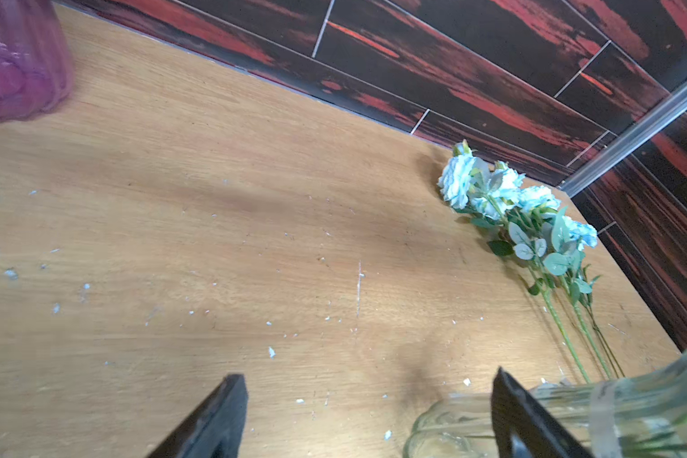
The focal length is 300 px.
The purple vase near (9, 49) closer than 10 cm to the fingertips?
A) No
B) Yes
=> A) No
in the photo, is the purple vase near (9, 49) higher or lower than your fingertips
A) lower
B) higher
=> B) higher
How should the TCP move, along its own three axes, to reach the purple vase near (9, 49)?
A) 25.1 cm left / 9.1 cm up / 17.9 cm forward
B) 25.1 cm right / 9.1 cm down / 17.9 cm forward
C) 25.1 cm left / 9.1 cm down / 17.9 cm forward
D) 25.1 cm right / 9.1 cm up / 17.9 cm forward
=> A) 25.1 cm left / 9.1 cm up / 17.9 cm forward
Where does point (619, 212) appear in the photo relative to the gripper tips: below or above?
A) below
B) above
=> B) above
